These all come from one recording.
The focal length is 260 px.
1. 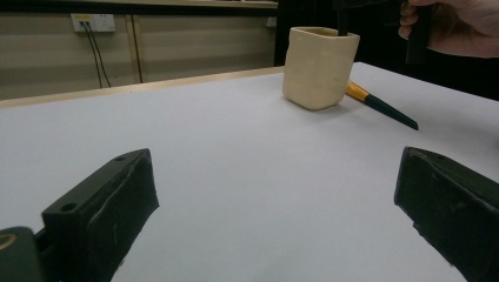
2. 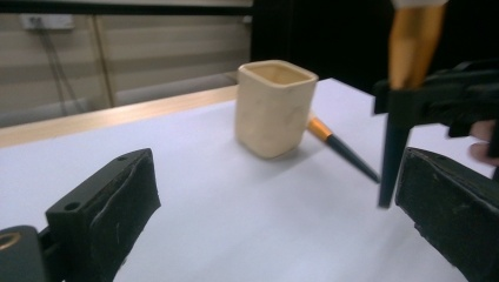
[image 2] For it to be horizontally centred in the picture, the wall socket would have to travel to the right.
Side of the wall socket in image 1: left.
